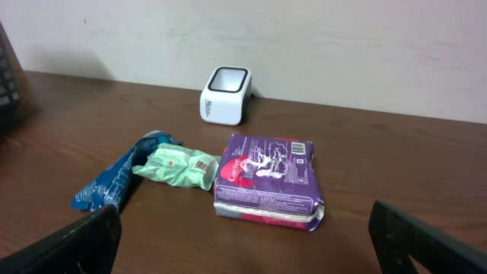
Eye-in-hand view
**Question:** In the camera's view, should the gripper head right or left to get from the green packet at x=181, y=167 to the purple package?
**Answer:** Right

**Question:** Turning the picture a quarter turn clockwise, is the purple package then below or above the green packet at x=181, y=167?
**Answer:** Below

